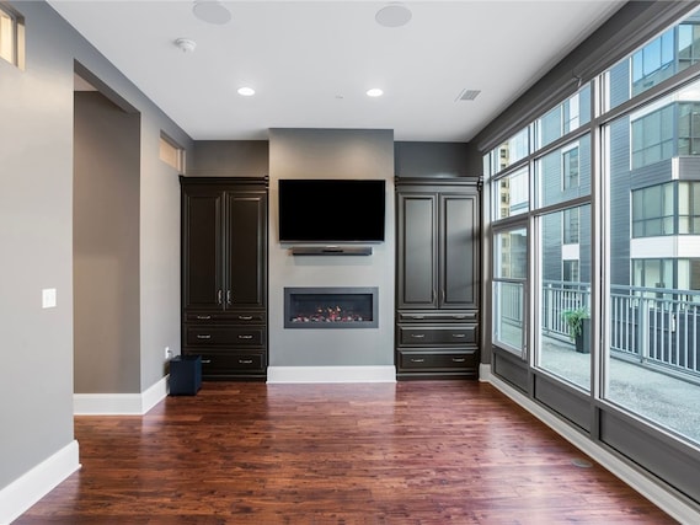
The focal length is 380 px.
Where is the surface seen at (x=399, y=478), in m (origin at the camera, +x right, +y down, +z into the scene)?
(0.32, 1.41, 2.51)

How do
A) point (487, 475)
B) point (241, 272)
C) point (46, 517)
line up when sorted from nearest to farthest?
1. point (46, 517)
2. point (487, 475)
3. point (241, 272)

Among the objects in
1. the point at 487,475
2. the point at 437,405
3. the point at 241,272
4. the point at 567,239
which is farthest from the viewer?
the point at 241,272

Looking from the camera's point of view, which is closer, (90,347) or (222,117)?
(90,347)

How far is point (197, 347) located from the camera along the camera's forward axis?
14.9 feet

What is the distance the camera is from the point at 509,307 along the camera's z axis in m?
4.42

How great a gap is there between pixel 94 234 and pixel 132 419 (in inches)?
69.1

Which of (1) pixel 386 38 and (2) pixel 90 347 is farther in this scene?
(2) pixel 90 347

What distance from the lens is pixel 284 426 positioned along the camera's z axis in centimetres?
332

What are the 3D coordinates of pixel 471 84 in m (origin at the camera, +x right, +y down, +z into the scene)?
(1.10, -1.62, 3.52)

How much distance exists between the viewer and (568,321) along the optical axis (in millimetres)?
3342

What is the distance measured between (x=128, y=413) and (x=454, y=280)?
3808 millimetres

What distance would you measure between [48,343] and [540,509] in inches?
123

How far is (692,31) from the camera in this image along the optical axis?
2137mm

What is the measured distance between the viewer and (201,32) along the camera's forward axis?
2655 mm

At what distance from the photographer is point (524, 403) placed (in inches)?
152

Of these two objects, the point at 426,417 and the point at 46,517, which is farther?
the point at 426,417

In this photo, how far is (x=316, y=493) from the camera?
2.32 metres

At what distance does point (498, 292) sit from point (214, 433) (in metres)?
3.47

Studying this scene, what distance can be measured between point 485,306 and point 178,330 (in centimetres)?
374

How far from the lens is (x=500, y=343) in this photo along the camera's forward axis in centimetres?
459

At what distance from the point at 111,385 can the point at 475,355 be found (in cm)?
402

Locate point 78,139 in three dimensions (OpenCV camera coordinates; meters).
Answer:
(-2.56, -1.16, 3.49)
